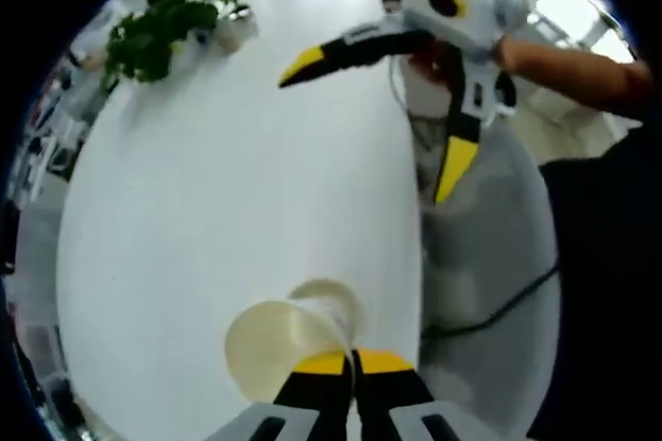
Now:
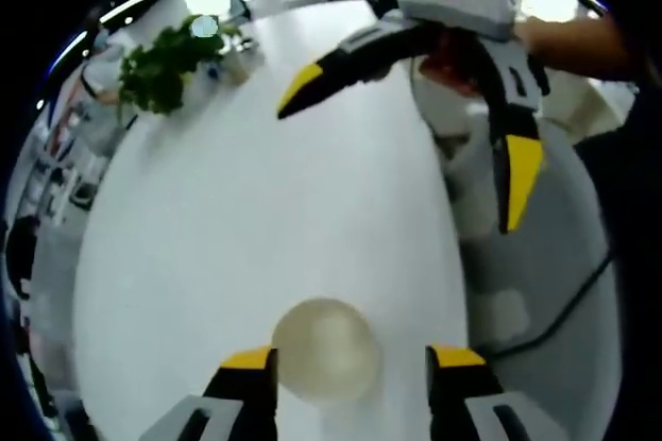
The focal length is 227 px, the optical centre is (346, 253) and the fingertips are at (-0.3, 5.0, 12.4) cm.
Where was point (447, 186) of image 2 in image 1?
[418, 175]
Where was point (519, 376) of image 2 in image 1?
[463, 355]
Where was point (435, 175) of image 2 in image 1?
[409, 163]
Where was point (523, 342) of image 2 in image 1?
[469, 325]
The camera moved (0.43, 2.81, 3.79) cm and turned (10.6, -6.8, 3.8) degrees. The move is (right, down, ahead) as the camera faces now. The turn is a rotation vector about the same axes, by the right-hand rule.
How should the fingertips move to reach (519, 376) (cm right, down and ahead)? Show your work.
Same point in image 1: (463, 355)
Lens distortion: too large to triangulate
Estimated depth ≈ 16.9 cm
Right of the camera ≈ 19.3 cm
Down from the camera ≈ 13.8 cm
Offset = (right, down, depth) - fingertips = (19.3, 13.8, 16.9) - (-0.3, 5.0, 12.4) = (19.6, 8.8, 4.5) cm
Between the fingers? no
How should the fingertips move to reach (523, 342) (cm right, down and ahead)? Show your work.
Same point in image 1: (469, 325)
Lens distortion: too large to triangulate
Estimated depth ≈ 17.9 cm
Right of the camera ≈ 19.6 cm
Down from the camera ≈ 9.9 cm
Offset = (right, down, depth) - fingertips = (19.6, 9.9, 17.9) - (-0.3, 5.0, 12.4) = (19.9, 4.9, 5.5) cm
Between the fingers? no
